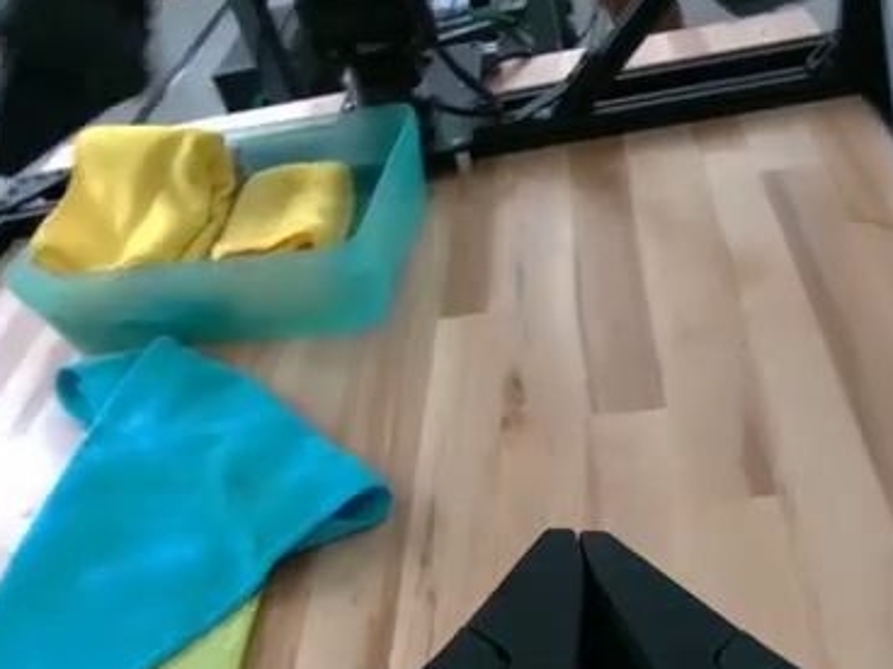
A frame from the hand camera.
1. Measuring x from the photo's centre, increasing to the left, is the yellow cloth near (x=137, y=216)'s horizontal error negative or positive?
positive
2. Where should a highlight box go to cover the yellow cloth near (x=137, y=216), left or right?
left
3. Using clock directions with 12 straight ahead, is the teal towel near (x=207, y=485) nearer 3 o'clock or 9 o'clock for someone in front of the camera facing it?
3 o'clock
